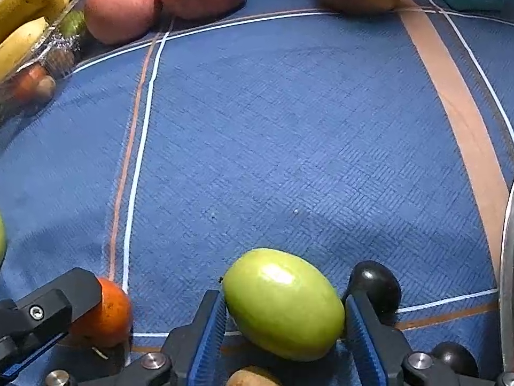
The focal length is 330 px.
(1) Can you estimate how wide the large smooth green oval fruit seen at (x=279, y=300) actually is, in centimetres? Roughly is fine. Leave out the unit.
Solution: 5
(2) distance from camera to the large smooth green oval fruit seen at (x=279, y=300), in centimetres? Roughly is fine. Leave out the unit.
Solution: 11
